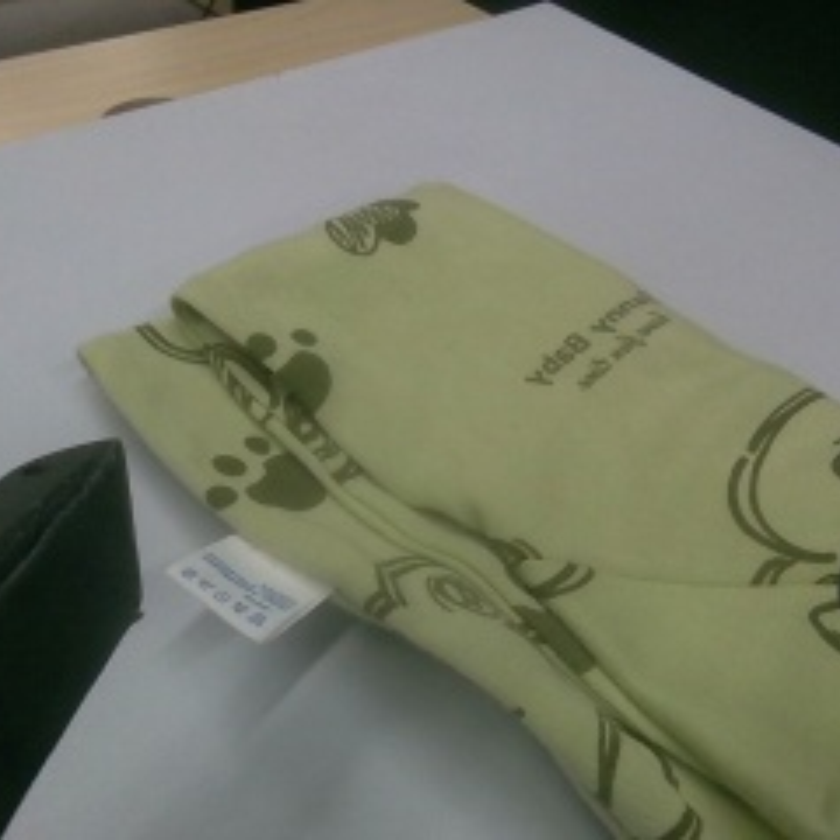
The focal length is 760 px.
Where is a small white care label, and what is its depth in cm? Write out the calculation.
Position in the image: (246, 589)
Edges: (191, 558), (298, 618)
Size in the image = sqrt((298 - 191)^2 + (618 - 558)^2) = 123 px
Physical size: about 2.5 cm
Depth = focal length * physical size / size in the image = 760 * 2.5 / 123 = 15.4 cm
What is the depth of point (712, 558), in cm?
16.2
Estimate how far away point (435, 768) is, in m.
0.15
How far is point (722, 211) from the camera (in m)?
0.31
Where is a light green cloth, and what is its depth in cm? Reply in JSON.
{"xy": [544, 435], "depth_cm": 18.2}
